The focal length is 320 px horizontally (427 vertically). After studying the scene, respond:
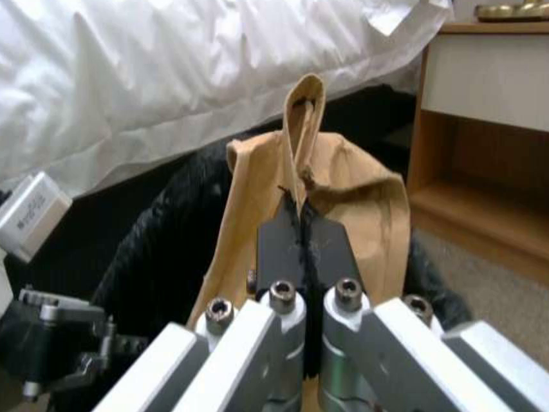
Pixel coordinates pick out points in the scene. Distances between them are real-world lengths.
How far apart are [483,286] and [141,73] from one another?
83.9 cm

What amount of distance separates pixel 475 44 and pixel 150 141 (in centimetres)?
77.0

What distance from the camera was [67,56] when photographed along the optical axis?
37.5 centimetres

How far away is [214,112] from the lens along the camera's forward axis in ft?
1.682

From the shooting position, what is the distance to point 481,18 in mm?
807

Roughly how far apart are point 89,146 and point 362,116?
2.279 feet

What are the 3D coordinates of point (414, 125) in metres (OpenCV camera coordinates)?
(0.407, -0.176, 0.922)

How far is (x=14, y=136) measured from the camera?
1.162 ft

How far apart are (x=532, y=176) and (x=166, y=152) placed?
43.69 inches

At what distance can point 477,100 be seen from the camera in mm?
793

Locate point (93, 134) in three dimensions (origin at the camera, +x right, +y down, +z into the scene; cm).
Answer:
(-24.4, -7.2, 41.3)

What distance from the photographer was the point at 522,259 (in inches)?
31.90

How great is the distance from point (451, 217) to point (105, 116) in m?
0.897

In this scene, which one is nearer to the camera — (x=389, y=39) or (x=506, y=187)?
(x=389, y=39)

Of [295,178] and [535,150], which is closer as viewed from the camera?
[295,178]

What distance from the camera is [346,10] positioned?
687mm

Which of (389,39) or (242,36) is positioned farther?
(389,39)

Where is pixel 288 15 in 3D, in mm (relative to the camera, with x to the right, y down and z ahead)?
(25, -269, 591)

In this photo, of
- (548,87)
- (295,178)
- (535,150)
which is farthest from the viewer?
(535,150)

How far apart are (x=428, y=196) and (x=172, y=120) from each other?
2.720ft

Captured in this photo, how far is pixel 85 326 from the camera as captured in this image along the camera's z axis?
0.202 m

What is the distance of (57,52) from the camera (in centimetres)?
36.9

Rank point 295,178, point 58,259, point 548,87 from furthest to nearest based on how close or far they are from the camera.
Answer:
point 548,87
point 58,259
point 295,178
